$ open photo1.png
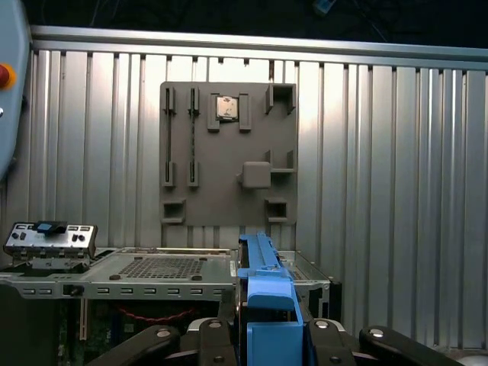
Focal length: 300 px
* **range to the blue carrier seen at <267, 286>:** 4.7 in
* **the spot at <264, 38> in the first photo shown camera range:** 18.6 in
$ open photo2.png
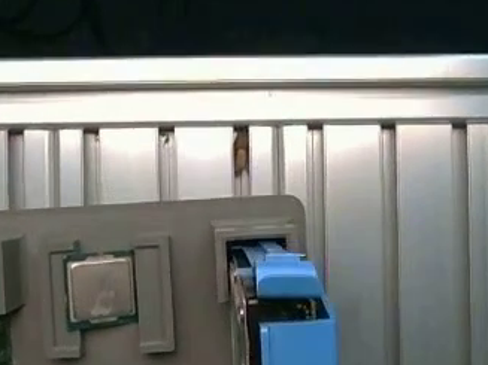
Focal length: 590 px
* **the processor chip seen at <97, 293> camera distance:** 11.7 in
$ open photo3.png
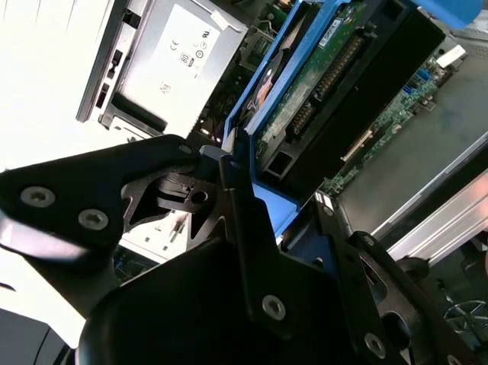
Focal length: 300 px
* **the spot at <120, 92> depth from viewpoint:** 11.3 in
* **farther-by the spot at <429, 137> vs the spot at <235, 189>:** 10.6 in
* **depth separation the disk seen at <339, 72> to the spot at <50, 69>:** 13.0 in
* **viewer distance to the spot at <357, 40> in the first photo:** 52.1 in
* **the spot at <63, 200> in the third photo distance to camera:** 2.7 in
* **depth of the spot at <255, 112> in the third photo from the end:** 18.1 in
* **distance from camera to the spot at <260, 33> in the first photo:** 51.1 in
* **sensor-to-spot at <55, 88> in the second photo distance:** 12.5 in
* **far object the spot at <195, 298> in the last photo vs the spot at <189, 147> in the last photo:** the spot at <189, 147> in the last photo
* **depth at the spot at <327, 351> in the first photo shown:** 3.7 in
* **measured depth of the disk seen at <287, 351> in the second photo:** 6.1 in
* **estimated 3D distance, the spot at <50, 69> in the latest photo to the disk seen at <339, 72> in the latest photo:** 18.7 in
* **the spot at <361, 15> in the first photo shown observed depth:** 52.0 in
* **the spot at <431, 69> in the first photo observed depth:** 19.2 in
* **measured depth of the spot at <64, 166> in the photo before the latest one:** 12.4 in
